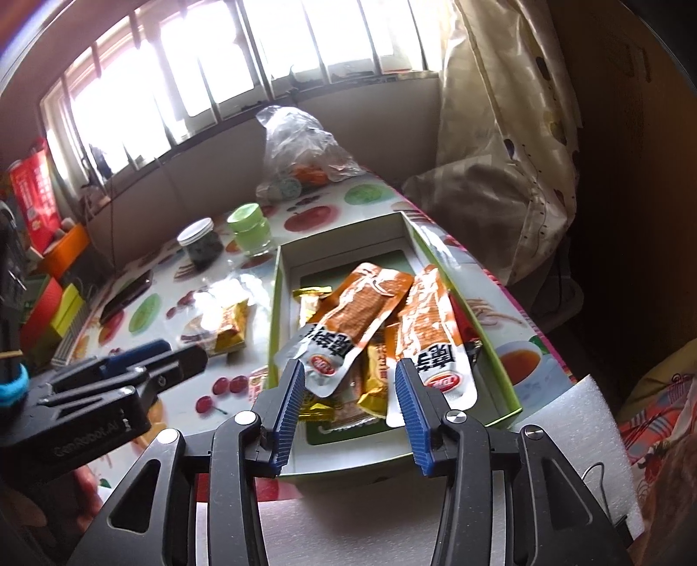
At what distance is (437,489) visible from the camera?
0.392 feet

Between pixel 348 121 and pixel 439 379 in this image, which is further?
pixel 348 121

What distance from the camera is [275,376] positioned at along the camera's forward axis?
0.181m

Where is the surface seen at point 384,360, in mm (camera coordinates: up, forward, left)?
(-43, 174, -25)

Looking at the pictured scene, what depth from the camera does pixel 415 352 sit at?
163 millimetres

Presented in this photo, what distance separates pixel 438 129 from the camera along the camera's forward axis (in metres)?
0.594

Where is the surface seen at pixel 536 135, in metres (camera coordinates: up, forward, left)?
(0.325, 0.366, -0.382)

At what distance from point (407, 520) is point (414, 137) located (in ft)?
2.457

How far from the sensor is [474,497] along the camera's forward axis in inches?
1.75

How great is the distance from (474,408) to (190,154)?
29.02 inches

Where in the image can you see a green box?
(488, 352)

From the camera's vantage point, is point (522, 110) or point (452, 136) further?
point (452, 136)

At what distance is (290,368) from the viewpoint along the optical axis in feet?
0.368

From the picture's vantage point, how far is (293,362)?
0.116 meters

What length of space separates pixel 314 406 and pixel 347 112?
645mm

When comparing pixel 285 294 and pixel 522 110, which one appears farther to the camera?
pixel 522 110

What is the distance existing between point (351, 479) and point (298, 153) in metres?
0.507

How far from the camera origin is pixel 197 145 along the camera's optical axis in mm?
511
